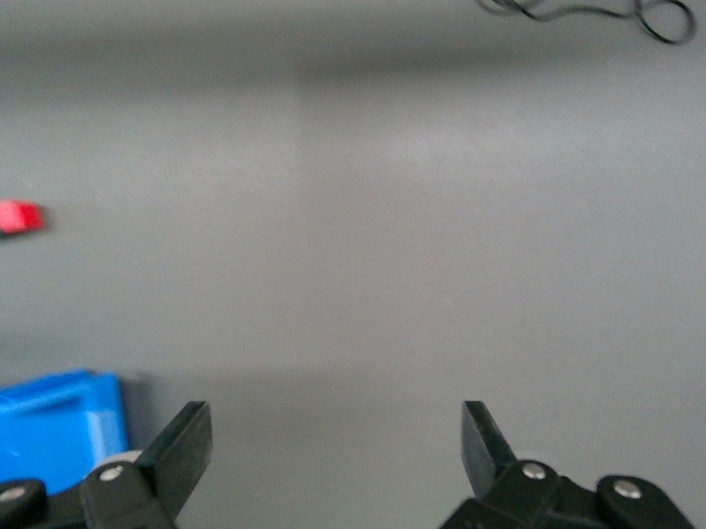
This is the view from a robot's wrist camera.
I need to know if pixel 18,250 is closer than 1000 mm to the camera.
yes
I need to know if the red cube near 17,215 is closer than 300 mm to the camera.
no
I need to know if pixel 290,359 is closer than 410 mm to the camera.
no
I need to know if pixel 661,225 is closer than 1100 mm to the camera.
yes
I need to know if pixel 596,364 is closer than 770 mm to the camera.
yes
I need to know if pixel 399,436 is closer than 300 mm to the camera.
no
